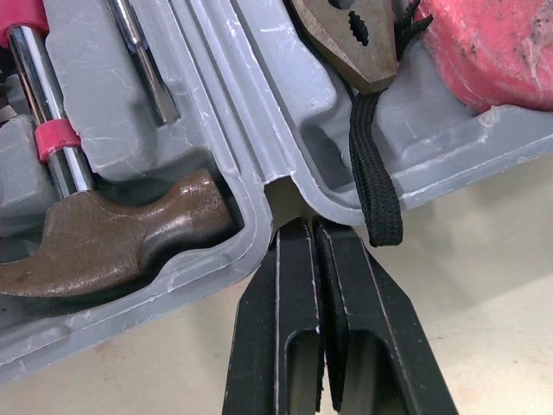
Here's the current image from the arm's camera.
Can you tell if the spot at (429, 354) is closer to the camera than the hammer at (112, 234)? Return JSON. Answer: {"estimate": true}
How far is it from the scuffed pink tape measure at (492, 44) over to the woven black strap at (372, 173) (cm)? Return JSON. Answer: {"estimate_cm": 4.2}
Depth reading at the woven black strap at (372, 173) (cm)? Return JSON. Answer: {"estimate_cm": 7.9}
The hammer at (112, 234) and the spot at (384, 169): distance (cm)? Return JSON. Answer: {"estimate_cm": 6.9}
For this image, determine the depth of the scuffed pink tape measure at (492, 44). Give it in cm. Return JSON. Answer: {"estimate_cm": 8.0}
